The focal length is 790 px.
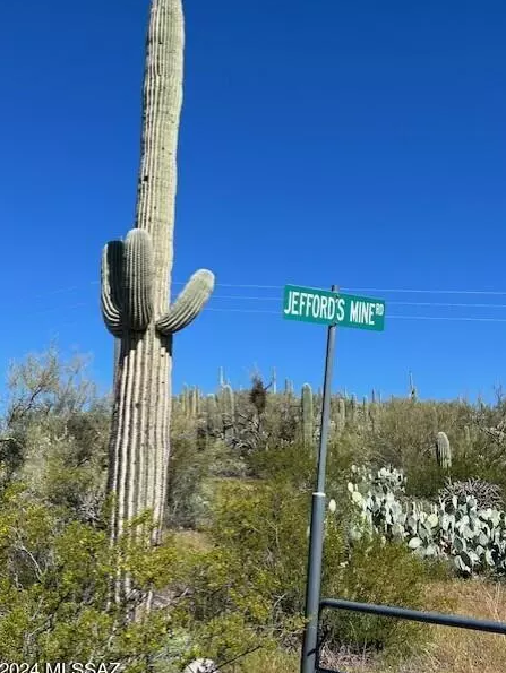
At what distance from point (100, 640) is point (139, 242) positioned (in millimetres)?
4338

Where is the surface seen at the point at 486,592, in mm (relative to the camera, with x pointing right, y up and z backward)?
(2546, -2794, -8579)

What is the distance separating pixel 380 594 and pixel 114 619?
13.2 ft

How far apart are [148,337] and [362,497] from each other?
4.88 m

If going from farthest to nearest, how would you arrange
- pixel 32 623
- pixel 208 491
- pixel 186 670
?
pixel 208 491 → pixel 186 670 → pixel 32 623

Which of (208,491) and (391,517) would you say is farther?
(208,491)

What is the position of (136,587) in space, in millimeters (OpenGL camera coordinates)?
(-501, -1080, -3371)

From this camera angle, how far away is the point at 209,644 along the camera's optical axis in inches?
133

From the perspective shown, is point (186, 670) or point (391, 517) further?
point (391, 517)

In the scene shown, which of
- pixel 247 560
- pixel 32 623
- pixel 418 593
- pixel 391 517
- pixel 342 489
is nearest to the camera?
pixel 32 623

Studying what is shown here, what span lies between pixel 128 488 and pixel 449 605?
303cm

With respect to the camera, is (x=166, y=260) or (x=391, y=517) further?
(x=391, y=517)

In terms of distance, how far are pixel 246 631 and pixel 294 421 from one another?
22681 mm

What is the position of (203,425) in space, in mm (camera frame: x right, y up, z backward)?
(-1594, -2863, -25124)

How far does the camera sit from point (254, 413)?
27.4 m

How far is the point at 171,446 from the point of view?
16.2 m

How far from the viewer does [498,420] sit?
25134 mm

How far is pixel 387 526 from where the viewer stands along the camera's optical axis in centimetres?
1001

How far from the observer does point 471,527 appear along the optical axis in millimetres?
10058

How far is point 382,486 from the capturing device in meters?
13.0

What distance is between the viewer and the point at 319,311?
404 cm

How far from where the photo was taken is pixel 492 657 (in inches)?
236

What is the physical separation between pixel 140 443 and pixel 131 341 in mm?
931
